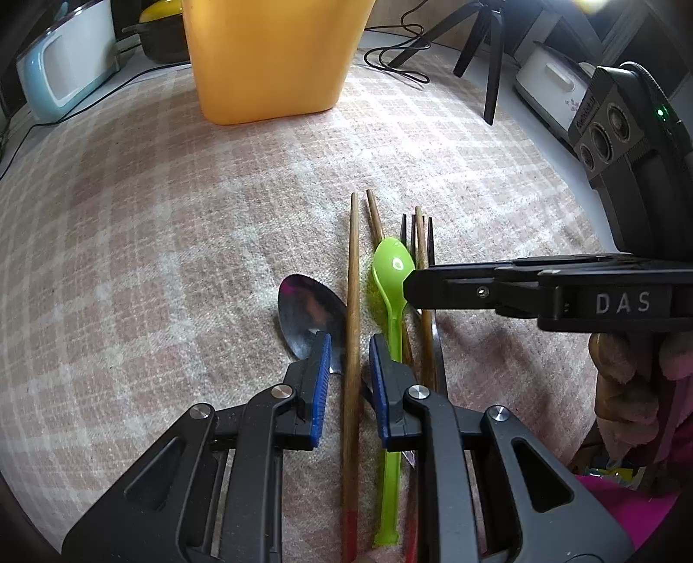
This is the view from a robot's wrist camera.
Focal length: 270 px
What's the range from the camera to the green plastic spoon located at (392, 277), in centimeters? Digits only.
13.4

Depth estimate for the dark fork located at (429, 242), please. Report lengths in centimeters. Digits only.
16.0

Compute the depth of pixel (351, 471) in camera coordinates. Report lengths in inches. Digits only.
4.0

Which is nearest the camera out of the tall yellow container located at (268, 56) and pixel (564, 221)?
tall yellow container located at (268, 56)

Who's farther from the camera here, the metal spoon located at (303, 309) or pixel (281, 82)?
pixel (281, 82)

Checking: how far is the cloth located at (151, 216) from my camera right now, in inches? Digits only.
5.1

